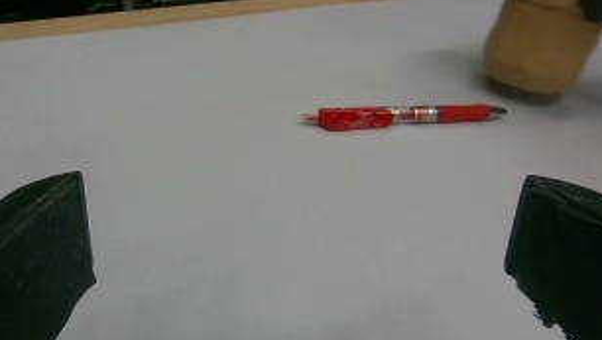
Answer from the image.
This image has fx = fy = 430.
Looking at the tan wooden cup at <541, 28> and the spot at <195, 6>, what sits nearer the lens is the tan wooden cup at <541, 28>.
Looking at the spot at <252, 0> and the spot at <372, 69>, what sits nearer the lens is the spot at <372, 69>.
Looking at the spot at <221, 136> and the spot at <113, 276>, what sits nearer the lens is the spot at <113, 276>.
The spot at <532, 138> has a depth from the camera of 31.1 centimetres.
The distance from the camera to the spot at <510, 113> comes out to 33.5 centimetres.
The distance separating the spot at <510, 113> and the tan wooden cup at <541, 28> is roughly 6.1 centimetres.
